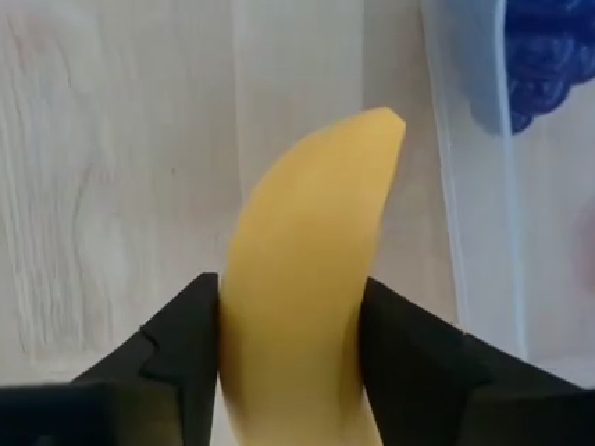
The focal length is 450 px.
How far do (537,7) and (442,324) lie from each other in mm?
90

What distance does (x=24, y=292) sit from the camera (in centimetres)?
17.2

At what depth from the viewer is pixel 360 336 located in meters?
0.10

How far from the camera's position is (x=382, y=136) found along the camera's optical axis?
95 mm

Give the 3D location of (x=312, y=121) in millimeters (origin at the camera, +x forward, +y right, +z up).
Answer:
(167, 5, 37)

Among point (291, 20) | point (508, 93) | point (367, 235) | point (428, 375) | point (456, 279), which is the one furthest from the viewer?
point (456, 279)

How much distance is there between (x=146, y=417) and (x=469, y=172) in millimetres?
160

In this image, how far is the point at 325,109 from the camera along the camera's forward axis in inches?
6.55

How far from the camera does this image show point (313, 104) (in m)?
0.17

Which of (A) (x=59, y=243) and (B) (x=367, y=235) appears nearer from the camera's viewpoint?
(B) (x=367, y=235)

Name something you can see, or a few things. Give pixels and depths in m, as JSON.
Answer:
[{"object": "yellow banana", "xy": [309, 274], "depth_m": 0.088}]

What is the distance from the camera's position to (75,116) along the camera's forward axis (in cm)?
15.8

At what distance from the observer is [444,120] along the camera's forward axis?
17.1 centimetres

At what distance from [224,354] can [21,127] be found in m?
0.13

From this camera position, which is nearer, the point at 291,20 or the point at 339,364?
the point at 339,364

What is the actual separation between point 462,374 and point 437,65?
130 millimetres

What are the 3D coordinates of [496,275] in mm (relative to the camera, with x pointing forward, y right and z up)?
(189, 79, -21)

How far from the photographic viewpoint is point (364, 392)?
9.5cm
